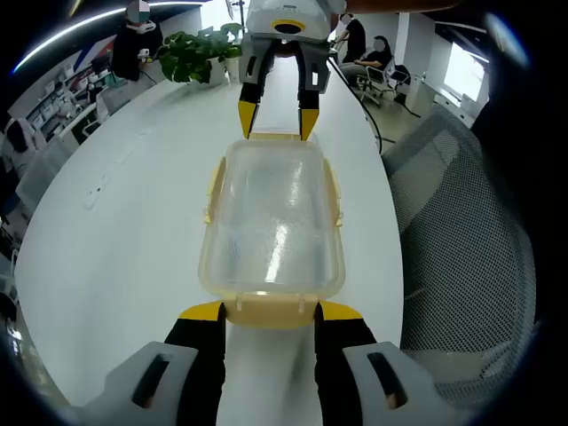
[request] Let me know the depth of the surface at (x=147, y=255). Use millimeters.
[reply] around 205 millimeters
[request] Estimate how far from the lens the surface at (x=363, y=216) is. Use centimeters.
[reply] around 24.3 centimeters
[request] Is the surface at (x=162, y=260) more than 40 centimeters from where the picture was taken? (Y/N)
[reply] N
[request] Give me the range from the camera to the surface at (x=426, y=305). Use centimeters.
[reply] around 16.3 centimeters
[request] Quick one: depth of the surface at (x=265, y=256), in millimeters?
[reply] around 181 millimeters
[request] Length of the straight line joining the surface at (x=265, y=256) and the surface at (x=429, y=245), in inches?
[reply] around 9.2 inches
